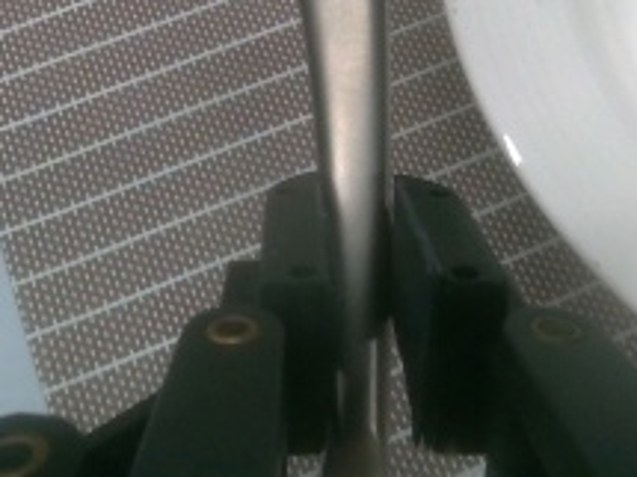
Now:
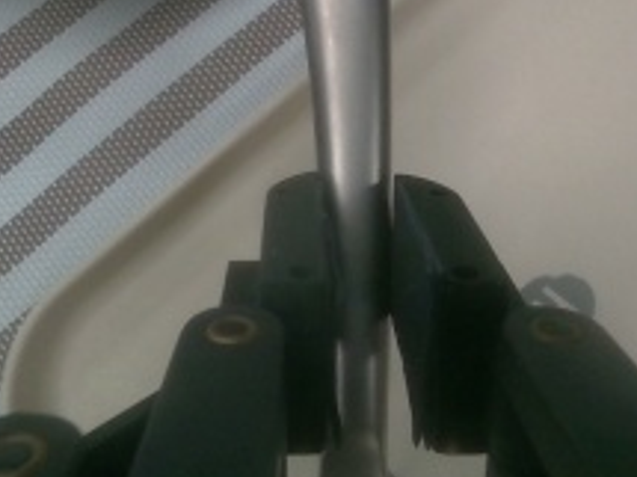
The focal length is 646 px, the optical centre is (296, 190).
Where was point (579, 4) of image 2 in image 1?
out of view
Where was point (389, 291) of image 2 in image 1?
on the gripper
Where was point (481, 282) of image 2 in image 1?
on the gripper
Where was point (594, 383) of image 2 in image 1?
on the gripper
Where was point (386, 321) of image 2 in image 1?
on the gripper
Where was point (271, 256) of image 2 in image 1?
on the gripper
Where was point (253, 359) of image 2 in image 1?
on the gripper
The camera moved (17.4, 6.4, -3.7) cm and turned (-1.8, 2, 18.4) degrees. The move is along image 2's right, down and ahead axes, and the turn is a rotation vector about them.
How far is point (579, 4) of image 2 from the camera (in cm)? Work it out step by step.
Match in image 1: out of view, so can't triangulate
Estimated depth ≈ 17.4 cm
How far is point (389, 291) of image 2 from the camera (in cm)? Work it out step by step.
Match in image 1: it moves with the camera, so can't triangulate
Estimated depth ≈ 9.2 cm
